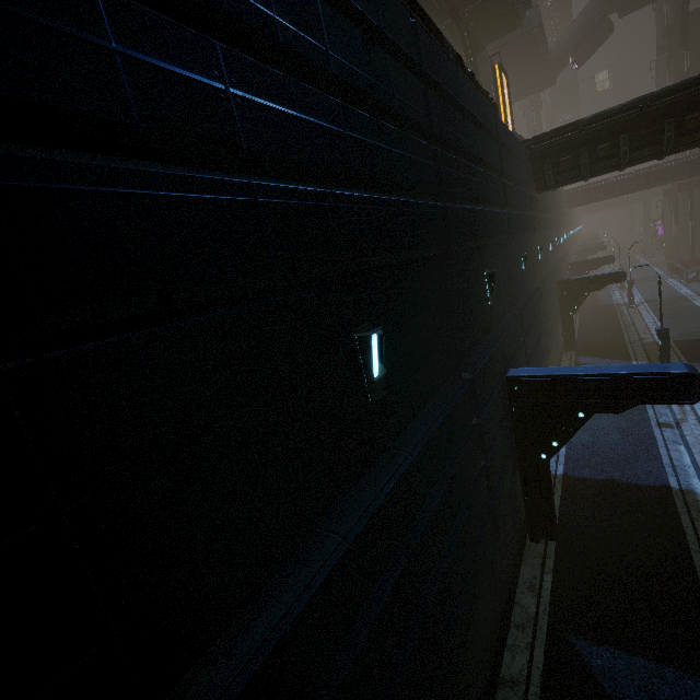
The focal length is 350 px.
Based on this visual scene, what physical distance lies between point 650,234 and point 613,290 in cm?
5509

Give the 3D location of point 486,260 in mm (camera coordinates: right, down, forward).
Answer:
(3502, -2292, 9000)

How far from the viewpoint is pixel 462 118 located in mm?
7312

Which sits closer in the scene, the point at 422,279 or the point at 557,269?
the point at 422,279

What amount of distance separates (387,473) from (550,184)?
17334 millimetres

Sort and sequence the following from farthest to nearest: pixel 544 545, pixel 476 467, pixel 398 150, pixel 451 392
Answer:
pixel 544 545, pixel 476 467, pixel 451 392, pixel 398 150

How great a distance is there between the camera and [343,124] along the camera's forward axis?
3650mm

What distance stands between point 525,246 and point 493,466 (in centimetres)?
1071

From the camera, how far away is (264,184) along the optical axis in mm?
2686

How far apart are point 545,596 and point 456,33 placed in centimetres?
3322

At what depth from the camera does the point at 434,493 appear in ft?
16.5

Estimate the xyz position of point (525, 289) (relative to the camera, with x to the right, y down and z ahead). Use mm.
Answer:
(6924, -2394, 13805)

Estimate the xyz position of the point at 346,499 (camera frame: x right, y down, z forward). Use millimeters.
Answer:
(-41, 1605, 3762)

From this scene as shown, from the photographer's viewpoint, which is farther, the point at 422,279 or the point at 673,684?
the point at 673,684

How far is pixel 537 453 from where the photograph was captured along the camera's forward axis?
9180 mm

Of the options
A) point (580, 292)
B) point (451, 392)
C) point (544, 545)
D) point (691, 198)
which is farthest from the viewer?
point (691, 198)

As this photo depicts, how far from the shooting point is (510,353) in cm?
959

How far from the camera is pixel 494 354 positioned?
26.9ft

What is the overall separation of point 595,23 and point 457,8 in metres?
29.1

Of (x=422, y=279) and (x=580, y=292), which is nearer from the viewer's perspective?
(x=422, y=279)

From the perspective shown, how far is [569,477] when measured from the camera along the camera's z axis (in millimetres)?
11984

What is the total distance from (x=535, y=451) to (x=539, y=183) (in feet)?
43.1

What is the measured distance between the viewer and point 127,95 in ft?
6.29
